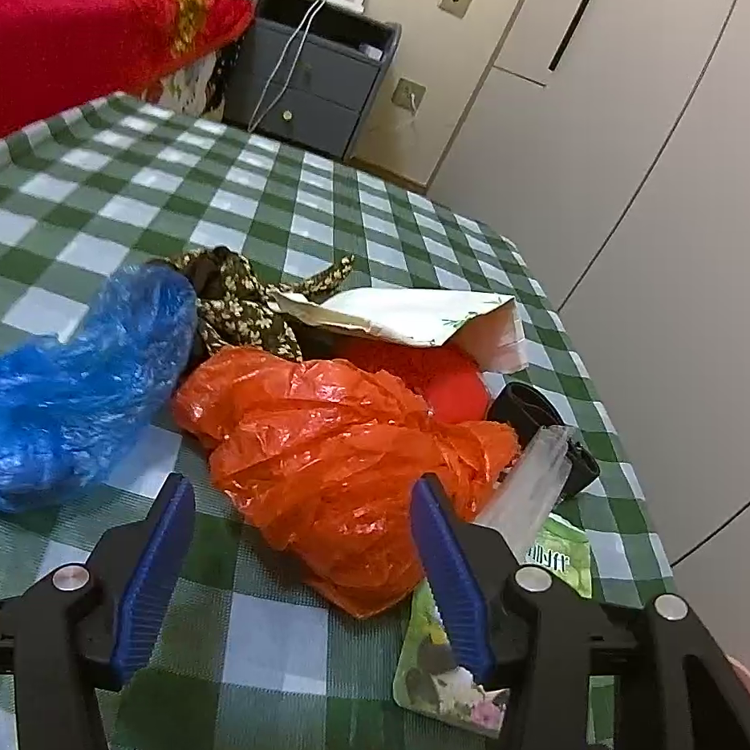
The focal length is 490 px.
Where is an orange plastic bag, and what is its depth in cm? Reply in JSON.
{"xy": [319, 452], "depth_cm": 12.7}
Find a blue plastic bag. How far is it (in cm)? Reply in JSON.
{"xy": [34, 423], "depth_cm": 13.4}
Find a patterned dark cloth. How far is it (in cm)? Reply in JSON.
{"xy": [234, 304], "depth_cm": 19.7}
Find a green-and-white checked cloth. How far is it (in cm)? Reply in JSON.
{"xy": [261, 739], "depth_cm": 10.9}
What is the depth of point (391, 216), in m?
0.440
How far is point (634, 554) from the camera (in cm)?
21.8
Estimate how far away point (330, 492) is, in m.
0.123
